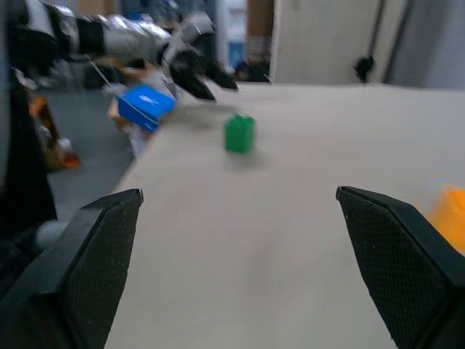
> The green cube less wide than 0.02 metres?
no
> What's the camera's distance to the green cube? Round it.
0.35 metres
